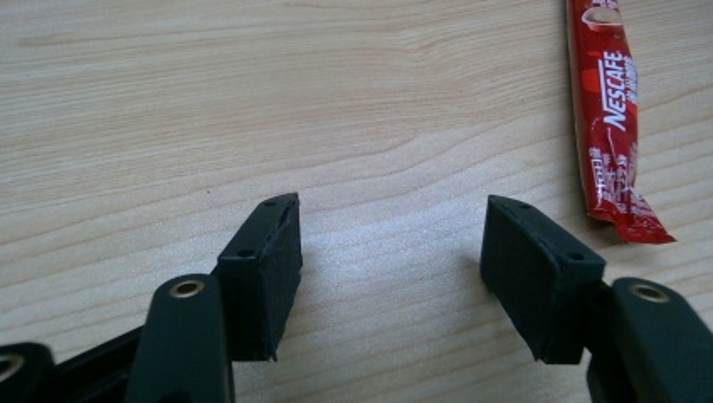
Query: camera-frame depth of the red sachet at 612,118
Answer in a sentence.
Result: The red sachet at 612,118 lies at roughly 0.118m from the camera.
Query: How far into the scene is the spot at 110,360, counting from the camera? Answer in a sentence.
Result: The z-distance from the camera to the spot at 110,360 is 0.063m.
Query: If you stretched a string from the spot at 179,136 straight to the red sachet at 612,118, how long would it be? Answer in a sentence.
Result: As the crow flies, the spot at 179,136 to the red sachet at 612,118 is 0.149m.
